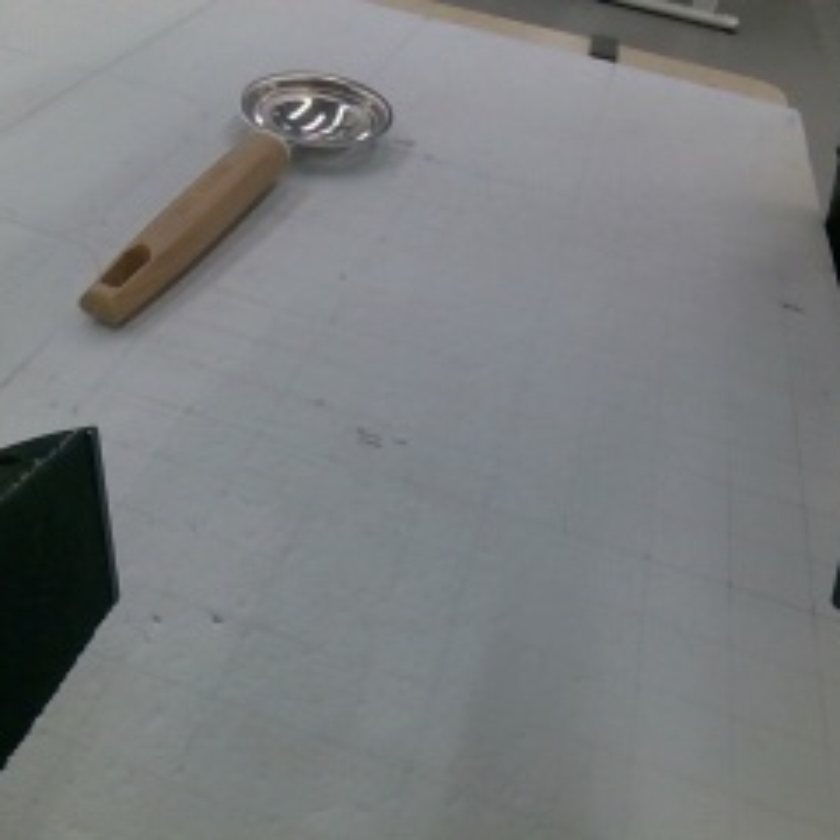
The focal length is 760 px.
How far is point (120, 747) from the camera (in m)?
0.16
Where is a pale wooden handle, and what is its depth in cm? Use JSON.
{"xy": [204, 211], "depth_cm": 28.4}
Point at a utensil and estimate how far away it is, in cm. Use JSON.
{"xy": [309, 110], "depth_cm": 36.4}
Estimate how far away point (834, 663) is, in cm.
19.9
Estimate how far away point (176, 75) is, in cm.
39.6
